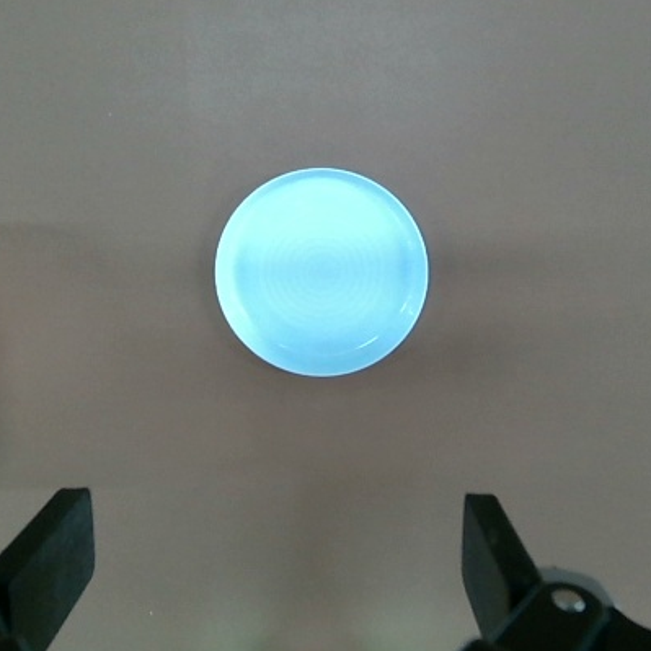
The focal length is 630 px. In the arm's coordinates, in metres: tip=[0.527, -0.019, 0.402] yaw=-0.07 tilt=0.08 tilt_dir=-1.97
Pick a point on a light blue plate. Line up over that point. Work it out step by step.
Light blue plate: at (323, 276)
Going straight down, the gripper lands at: (319, 260)
Error right in the image ≈ 0.004 m
Error up in the image ≈ -0.015 m
Image right, in the arm's axes = (cos(yaw), sin(yaw)) = (cos(-0.07), sin(-0.07)) = (0.998, -0.070)
Image up, in the arm's axes = (-sin(yaw), cos(yaw)) = (0.070, 0.998)
Move = error right · image right + error up · image up = 0.004 · (0.998, -0.070) + (-0.015) · (0.070, 0.998) = (0.003, -0.015) m
Goal = tip + move = (0.527, -0.019) + (0.003, -0.015) = (0.530, -0.034) m
Distance to move = √(0.003² + (-0.015)²) = 0.015 m
Lined up before the move (within 0.02 m)? 0.015 < 0.02, so yes
